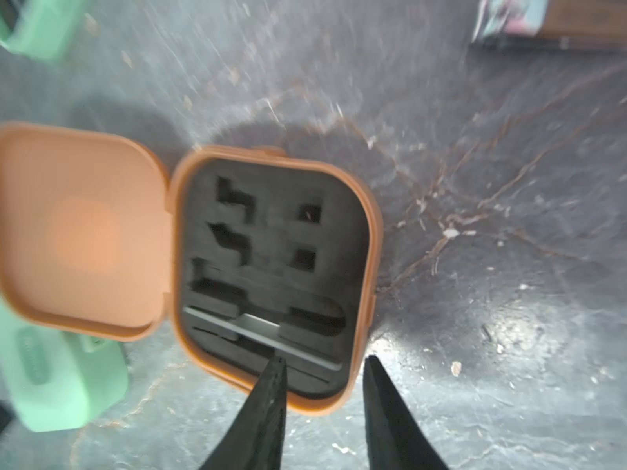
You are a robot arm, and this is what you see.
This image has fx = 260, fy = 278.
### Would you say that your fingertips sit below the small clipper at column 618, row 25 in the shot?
Yes

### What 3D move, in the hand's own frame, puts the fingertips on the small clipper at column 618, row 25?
Right by 8.9cm, up by 10.4cm, forward by 3.7cm

